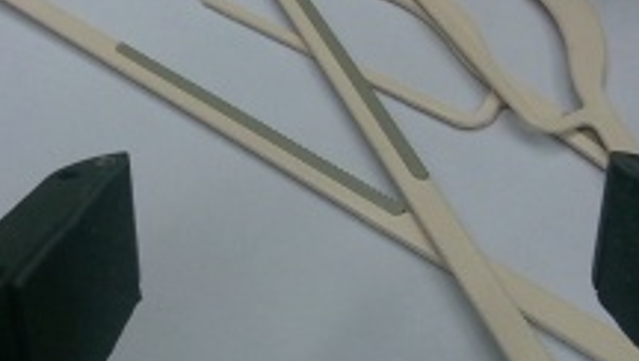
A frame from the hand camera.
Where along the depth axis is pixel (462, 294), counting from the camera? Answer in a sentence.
The estimated depth of pixel (462, 294) from the camera is 207 millimeters.
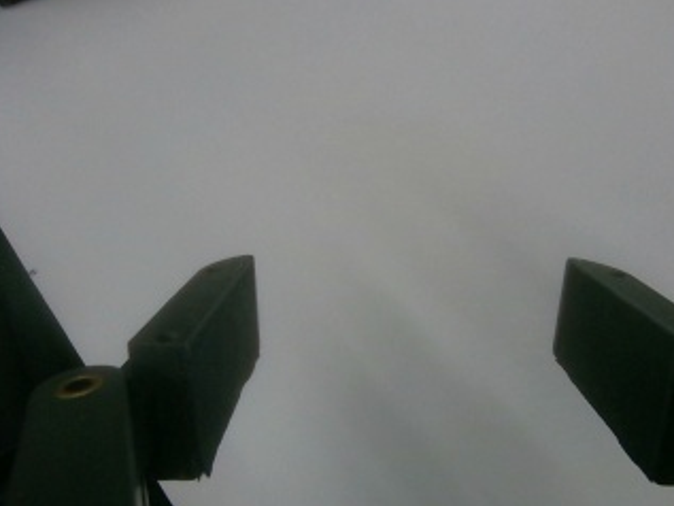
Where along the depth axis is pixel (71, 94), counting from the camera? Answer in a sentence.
The estimated depth of pixel (71, 94) from the camera is 264 millimeters.
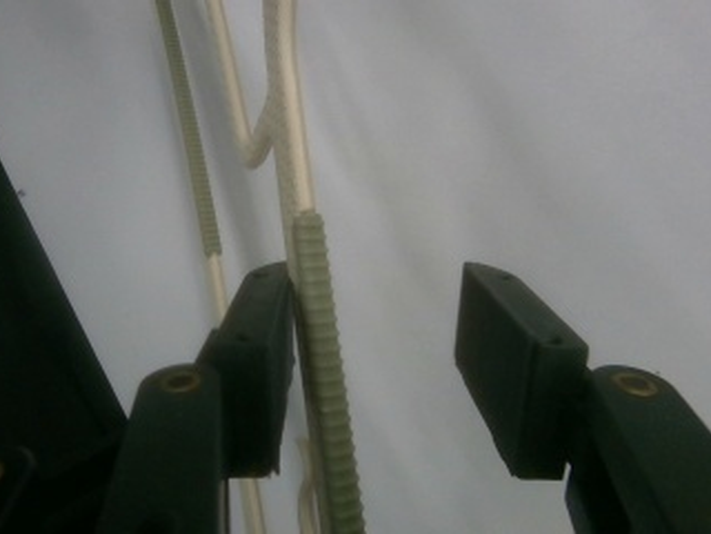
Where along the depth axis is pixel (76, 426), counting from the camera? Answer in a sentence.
The estimated depth of pixel (76, 426) from the camera is 168 millimeters.
